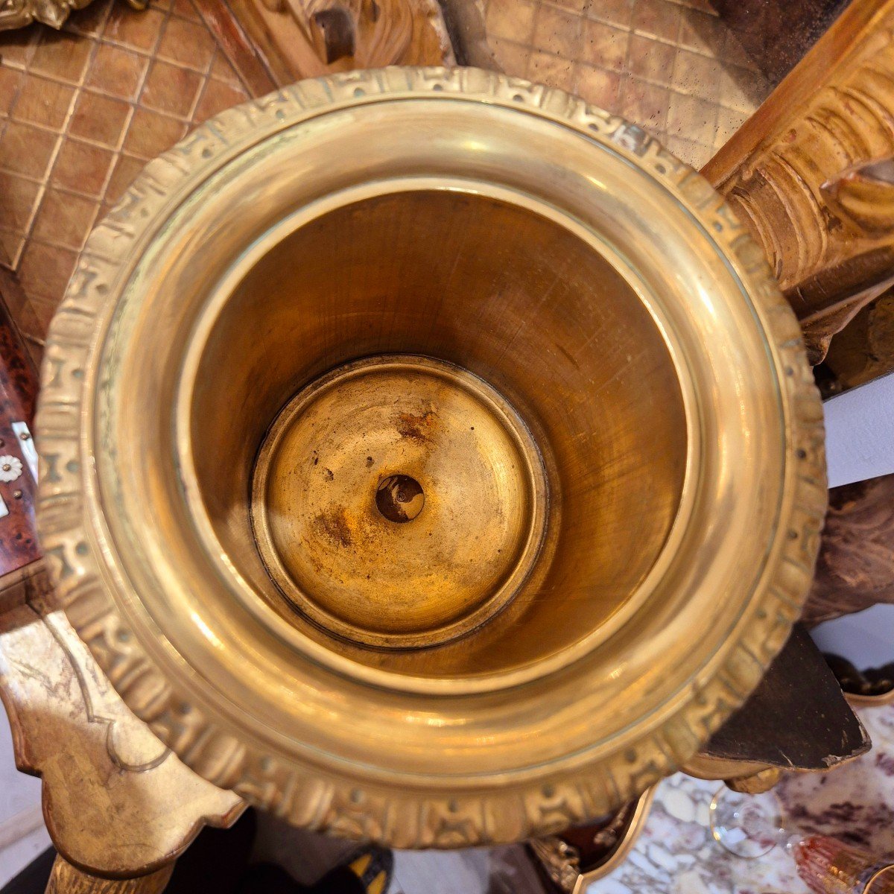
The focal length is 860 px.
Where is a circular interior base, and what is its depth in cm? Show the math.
Position in the image: (399, 501)
Endpoints: (255, 477), (544, 524)
Size in the image = sqrt((544 - 255)**2 + (524 - 477)**2) = 293 px
True size ~ 13.2 cm
Depth = focal length * true size / size in the image = 860 * 13.2 / 293 = 38.7 cm
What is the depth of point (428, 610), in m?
0.375
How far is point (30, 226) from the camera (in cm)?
49.0
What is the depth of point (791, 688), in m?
0.423
